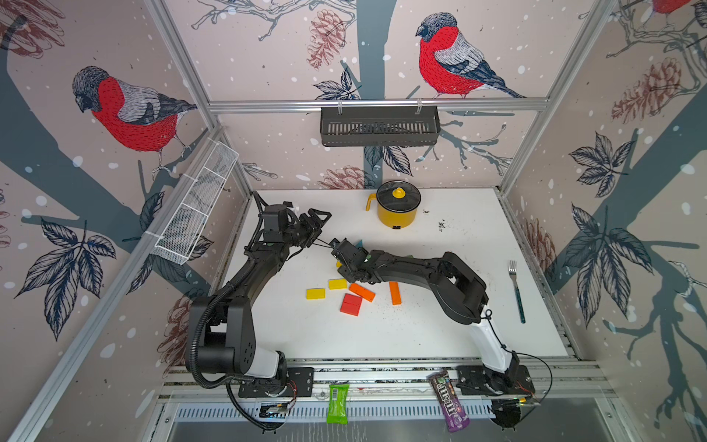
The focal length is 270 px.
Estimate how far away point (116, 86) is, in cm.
62.9
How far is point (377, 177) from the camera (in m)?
1.23
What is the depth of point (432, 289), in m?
0.54
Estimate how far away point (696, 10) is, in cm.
50.7
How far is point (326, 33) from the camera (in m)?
0.81
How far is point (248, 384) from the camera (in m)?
0.74
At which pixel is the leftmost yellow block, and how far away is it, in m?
(316, 293), 0.920 m
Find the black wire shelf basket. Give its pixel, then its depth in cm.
(361, 126), 107.5 cm
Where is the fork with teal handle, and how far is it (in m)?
(512, 264), 0.962 m
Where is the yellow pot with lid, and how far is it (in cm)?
(397, 203), 104.4 cm
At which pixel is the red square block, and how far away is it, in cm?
(351, 304), 90.7 cm
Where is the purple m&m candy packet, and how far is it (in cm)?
(457, 419), 68.2 cm
